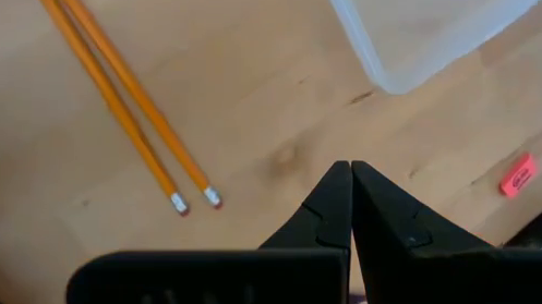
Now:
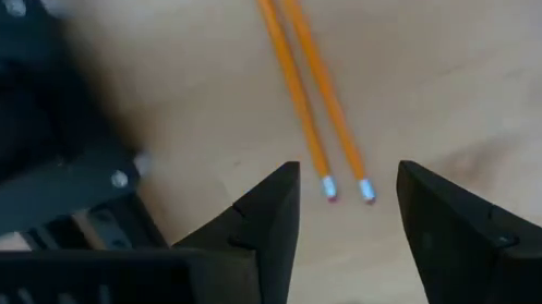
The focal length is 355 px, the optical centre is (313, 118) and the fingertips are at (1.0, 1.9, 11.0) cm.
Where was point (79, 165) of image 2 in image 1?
out of view
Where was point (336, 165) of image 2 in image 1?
[180, 181]
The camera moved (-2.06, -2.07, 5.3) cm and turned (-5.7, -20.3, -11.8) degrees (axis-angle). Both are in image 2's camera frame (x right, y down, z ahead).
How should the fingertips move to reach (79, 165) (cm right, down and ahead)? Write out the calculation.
In image 1: out of view, so can't triangulate
Estimated depth ≈ 20.6 cm
Right of the camera ≈ -13.8 cm
Down from the camera ≈ 2.8 cm
Offset = (right, down, depth) − fingertips = (-13.8, 2.8, 20.6) − (1.0, 1.9, 11.0) = (-14.8, 0.9, 9.6) cm
Between the fingers? no
